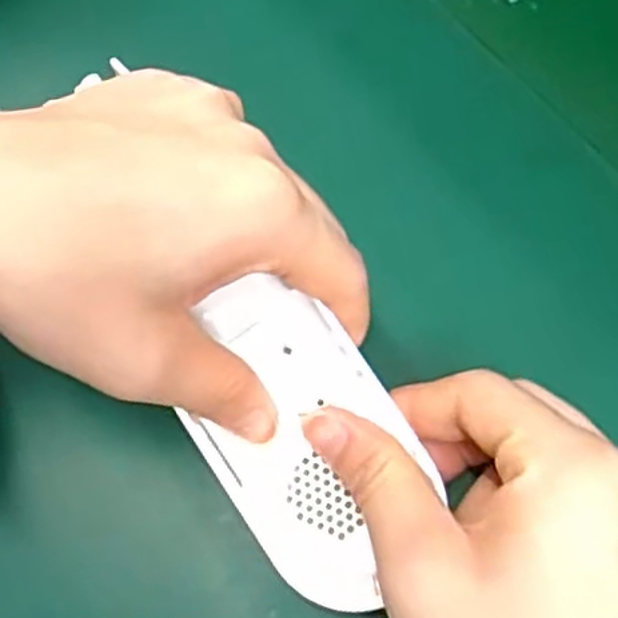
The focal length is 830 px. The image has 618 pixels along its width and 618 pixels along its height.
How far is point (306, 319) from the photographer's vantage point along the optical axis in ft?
0.833

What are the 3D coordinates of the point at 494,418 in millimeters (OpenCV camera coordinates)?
(47, 27, 222)

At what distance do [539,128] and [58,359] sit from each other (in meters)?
0.206

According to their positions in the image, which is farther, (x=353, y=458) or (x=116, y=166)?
(x=353, y=458)

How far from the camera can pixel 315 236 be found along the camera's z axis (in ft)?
0.687

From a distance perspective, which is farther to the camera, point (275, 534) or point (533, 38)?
point (533, 38)

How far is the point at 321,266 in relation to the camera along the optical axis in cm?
21.5

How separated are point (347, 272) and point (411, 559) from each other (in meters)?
0.071

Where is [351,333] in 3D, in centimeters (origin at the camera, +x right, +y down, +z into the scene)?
(1.2, 0.6, 24.1)

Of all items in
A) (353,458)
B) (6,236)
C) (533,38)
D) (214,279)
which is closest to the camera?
(6,236)

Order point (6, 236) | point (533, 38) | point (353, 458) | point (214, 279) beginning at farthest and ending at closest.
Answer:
point (533, 38)
point (353, 458)
point (214, 279)
point (6, 236)

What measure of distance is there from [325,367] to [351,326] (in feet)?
0.068

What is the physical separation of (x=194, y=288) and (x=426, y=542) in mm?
84

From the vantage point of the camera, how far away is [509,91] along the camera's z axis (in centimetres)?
32.0

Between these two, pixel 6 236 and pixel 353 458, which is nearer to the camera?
pixel 6 236

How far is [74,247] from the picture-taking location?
186 mm

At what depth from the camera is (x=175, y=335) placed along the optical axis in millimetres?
209

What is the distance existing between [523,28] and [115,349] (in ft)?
0.745

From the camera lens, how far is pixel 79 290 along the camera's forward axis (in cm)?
18.9

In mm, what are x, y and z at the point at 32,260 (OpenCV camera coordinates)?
(-63, -11, 183)

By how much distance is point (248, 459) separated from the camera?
0.252m

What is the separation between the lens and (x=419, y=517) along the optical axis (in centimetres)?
22.2

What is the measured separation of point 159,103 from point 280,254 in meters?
0.053
